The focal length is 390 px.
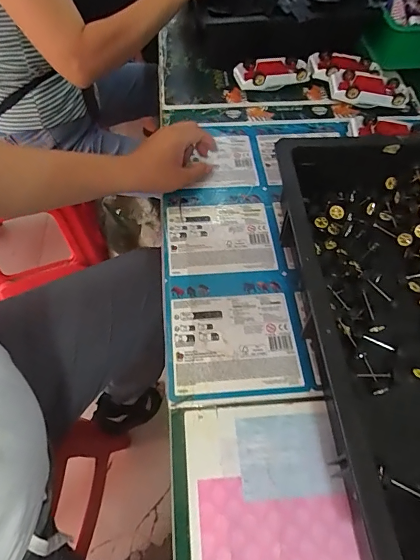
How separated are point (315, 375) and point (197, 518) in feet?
0.576

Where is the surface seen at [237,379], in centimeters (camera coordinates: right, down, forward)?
(2.8, 10.2, 41.3)

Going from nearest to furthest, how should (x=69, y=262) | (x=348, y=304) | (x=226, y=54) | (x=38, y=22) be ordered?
(x=348, y=304) → (x=38, y=22) → (x=226, y=54) → (x=69, y=262)

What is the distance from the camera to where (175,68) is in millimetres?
683

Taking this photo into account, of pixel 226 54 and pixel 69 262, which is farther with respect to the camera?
pixel 69 262

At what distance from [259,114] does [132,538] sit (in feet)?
3.157

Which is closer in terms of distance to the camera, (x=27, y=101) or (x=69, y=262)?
(x=27, y=101)

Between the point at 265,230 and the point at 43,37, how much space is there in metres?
0.424

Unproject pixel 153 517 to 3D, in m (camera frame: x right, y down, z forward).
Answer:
(-0.138, 0.568, 0.970)

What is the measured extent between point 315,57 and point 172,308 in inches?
20.77

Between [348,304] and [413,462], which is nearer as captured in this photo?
[413,462]

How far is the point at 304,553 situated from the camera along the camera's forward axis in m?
0.340

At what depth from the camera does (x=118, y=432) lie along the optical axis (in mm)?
979

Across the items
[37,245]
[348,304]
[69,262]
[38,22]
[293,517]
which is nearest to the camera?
[293,517]

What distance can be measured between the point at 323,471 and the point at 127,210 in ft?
3.150

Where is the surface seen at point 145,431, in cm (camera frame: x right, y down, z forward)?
(-17.4, 40.4, 107.0)

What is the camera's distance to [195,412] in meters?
0.393

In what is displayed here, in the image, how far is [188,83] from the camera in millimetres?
654

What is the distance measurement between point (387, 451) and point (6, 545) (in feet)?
1.101

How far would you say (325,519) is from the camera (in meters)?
0.353

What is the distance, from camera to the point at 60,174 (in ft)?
1.536

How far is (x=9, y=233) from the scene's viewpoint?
131.1 centimetres

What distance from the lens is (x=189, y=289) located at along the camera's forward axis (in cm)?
46.3
